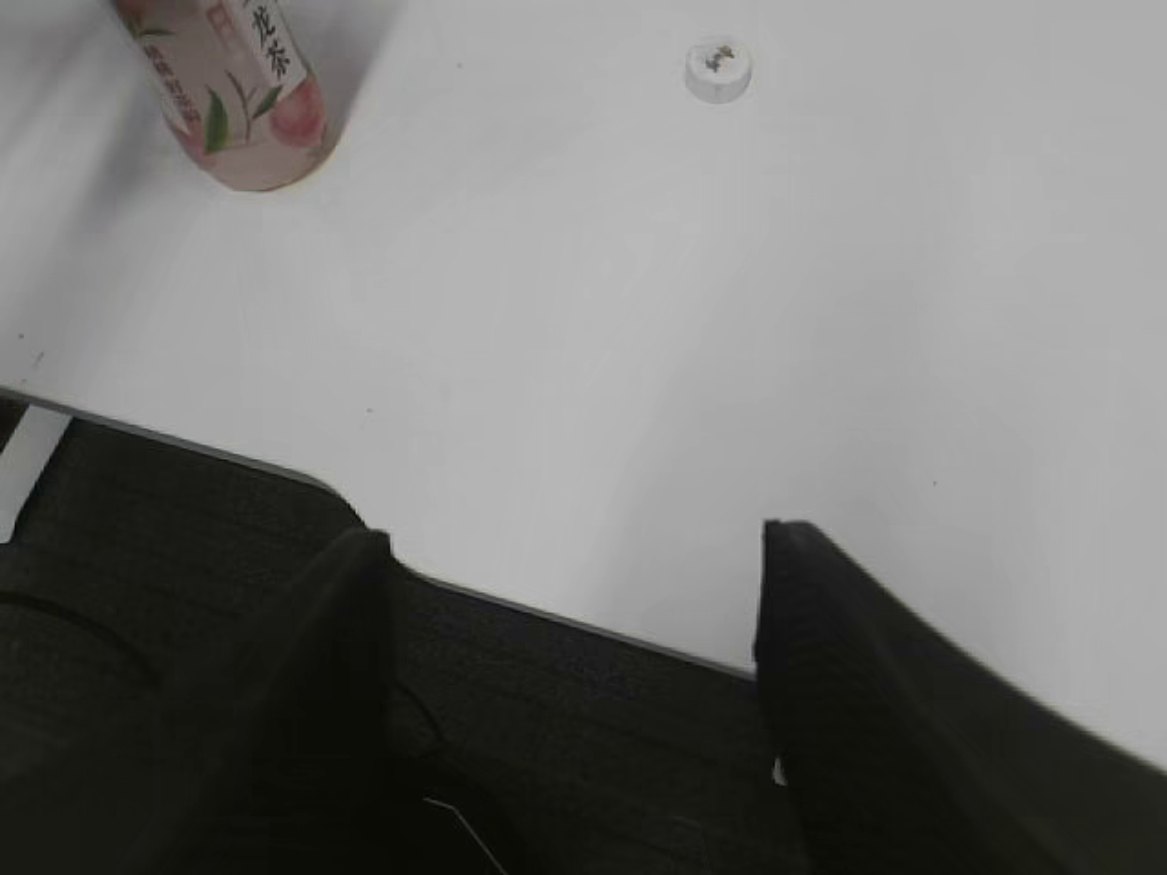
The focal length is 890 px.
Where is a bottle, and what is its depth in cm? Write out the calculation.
Location: (237, 86)
Opposite edges: (162, 109), (296, 47)
Span in the image = sqrt((296 - 162)^2 + (109 - 47)^2) = 148 px
True span: about 5.7 cm
Distance from the camera = focal length * true span / span in the image = 890 * 5.7 / 148 = 34.3 cm
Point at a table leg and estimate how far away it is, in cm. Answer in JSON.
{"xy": [26, 454], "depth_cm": 120.8}
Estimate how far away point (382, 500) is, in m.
0.343
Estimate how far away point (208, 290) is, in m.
0.382
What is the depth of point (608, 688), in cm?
107.5
